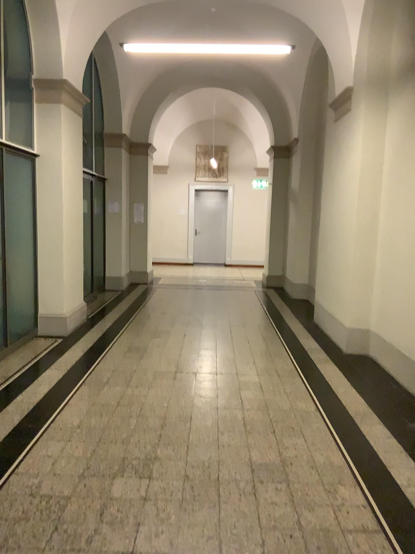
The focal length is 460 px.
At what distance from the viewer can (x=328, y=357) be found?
4.93 metres

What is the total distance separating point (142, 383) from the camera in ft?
13.5

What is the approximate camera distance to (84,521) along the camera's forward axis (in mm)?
2279

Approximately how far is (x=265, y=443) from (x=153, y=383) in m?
1.35

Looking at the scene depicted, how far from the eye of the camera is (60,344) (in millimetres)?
4965

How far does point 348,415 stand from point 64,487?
2.14m

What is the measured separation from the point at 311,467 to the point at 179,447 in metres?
0.84

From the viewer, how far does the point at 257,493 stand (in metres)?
2.56

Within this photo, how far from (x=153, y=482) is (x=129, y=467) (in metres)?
0.22

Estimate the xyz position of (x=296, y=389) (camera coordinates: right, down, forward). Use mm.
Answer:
(788, 1043, 4074)

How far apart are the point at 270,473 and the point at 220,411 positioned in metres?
0.88

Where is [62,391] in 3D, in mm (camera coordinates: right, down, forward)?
(-1207, 1011, 3877)

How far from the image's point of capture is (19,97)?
4.89 m

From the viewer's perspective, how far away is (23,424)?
130 inches

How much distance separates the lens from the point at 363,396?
3982mm

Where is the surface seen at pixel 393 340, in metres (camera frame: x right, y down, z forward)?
(1.87, 0.69, 4.62)

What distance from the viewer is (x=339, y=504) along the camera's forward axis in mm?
2480
